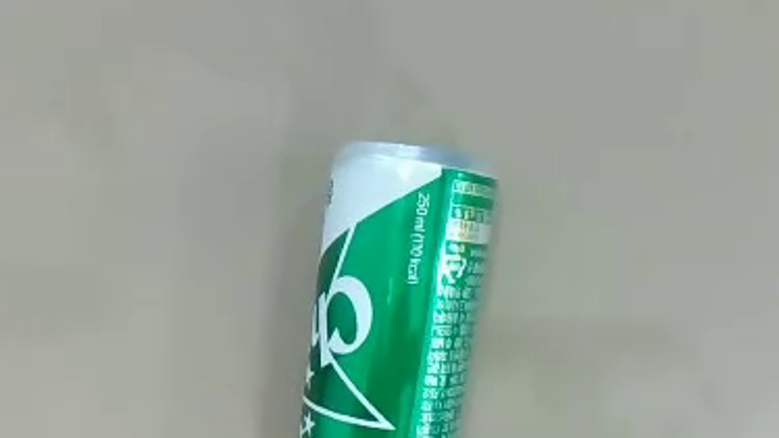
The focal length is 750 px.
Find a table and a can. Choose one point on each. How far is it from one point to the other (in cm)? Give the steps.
Table: at (15, 63), depth ≈ 27.5 cm
Can: at (396, 355), depth ≈ 22.2 cm
Gap across the image ≈ 18.6 cm
Depth gap = 27.5 − 22.2 = 5.3 cm
Straight-line distance = √(gap across the image² + depth gap²) = √(18.6² + 5.3²) = 19.3 cm
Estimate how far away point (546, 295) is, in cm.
26.5
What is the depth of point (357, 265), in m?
0.23
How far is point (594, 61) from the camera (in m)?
0.26
